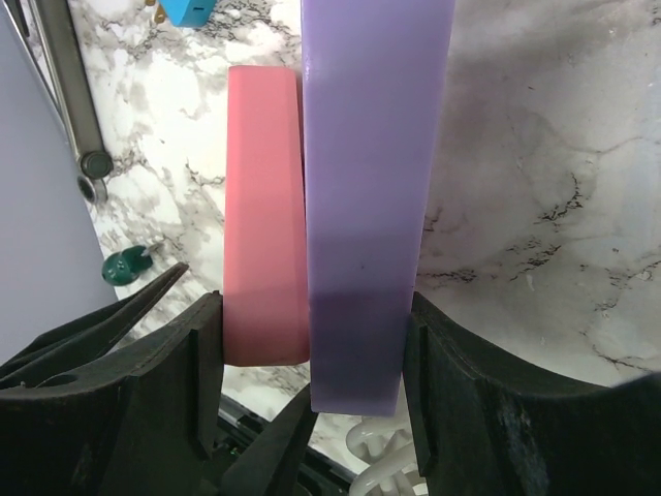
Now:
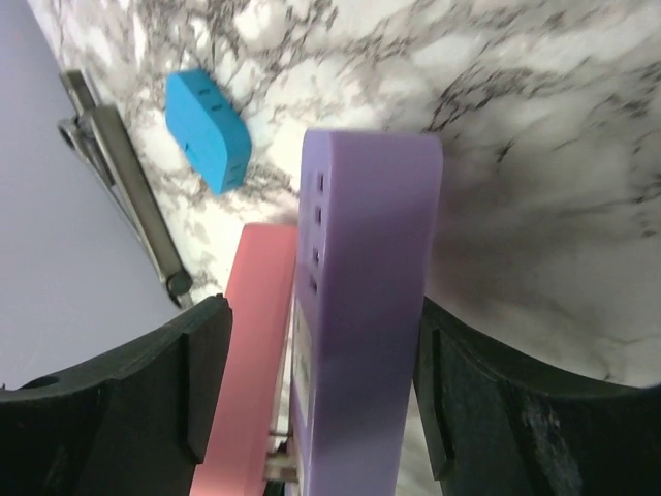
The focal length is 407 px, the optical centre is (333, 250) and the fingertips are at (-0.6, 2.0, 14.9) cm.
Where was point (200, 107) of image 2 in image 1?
out of view
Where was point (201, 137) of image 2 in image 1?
out of view
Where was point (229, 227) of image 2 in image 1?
[179, 84]
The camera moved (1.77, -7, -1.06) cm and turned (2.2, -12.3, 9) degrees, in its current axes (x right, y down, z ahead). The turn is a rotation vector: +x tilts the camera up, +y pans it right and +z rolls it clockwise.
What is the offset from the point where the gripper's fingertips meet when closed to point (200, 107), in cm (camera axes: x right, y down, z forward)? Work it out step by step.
Match in image 1: out of view, so can't triangulate
Depth ≈ 21.8 cm
Right of the camera = (x - centre x) · depth / focal length = (200 - 333) · 21.8 / 407 = -7.1 cm
Down from the camera = (y - centre y) · depth / focal length = (107 - 250) · 21.8 / 407 = -7.7 cm
Offset = (right, down, depth) - fingertips = (-7.1, -7.7, 21.8) - (-0.6, 2.0, 14.9) = (-6.5, -9.7, 6.9) cm
Between the fingers? no
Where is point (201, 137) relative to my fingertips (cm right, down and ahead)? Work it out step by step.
Match in image 1: out of view, so can't triangulate
Depth ≈ 23.2 cm
Right of the camera = (x - centre x) · depth / focal length = (201 - 333) · 23.2 / 407 = -7.5 cm
Down from the camera = (y - centre y) · depth / focal length = (137 - 250) · 23.2 / 407 = -6.4 cm
Offset = (right, down, depth) - fingertips = (-7.5, -6.4, 23.2) - (-0.6, 2.0, 14.9) = (-6.9, -8.4, 8.3) cm
Between the fingers? no
